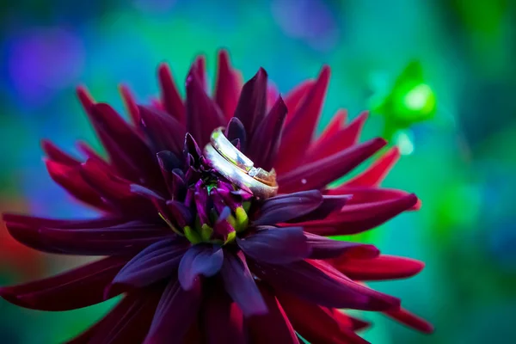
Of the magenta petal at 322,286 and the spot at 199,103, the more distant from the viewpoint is the spot at 199,103.
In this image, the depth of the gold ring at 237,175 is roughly 8.6 in.
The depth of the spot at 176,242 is 8.6 in.
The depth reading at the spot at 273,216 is 8.3 in.
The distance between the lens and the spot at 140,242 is 8.6 in.
